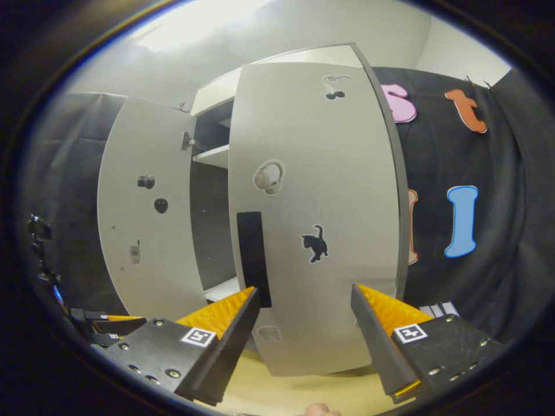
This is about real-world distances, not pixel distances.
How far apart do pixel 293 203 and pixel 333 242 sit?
5.7 cm

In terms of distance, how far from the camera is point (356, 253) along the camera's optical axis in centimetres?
16.1

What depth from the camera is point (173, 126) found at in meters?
0.38

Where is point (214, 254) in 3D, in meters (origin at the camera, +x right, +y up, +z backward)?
(-0.197, -0.158, -0.529)

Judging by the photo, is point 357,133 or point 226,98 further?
point 226,98

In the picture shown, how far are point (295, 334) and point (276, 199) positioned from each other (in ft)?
0.56

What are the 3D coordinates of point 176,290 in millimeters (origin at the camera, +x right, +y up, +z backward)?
(-260, -227, -369)

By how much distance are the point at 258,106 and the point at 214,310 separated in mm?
219

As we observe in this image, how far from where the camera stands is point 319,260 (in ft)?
0.54

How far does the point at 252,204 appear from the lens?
17.4cm

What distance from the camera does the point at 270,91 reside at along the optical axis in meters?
0.18

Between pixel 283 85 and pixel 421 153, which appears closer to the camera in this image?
pixel 283 85

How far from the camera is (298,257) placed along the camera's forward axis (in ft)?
0.55

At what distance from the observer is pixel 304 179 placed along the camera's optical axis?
17.0cm

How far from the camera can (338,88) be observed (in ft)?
0.55

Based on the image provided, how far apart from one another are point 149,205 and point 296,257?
355 mm

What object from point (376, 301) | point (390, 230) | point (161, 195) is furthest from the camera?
point (161, 195)

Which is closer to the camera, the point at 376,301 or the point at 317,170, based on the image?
the point at 376,301

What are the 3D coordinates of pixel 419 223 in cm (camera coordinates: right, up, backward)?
(42.3, -5.3, -43.6)

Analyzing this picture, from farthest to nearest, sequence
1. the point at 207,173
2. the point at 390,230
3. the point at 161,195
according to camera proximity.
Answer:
1. the point at 207,173
2. the point at 161,195
3. the point at 390,230

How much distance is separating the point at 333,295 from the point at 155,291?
39.1 centimetres

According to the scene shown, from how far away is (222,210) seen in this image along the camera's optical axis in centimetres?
58.3

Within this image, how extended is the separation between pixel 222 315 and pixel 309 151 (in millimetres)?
172
